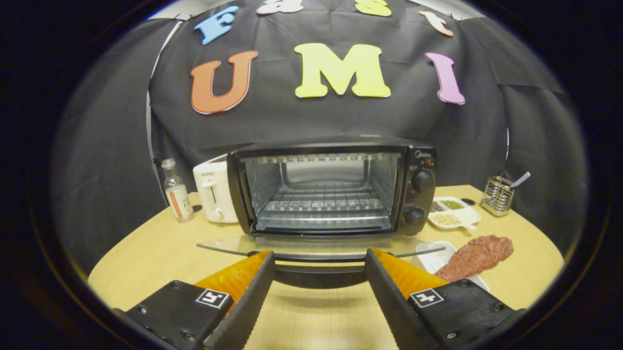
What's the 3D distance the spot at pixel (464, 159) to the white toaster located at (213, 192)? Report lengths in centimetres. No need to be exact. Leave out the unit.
93

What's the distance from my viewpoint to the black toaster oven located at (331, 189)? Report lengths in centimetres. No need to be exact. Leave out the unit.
46

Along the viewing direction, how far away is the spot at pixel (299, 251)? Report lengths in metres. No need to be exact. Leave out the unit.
0.29

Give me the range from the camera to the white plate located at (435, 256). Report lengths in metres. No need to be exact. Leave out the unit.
0.20

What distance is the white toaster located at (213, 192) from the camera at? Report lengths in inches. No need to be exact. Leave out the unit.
14

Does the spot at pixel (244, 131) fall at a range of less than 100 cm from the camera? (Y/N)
Y

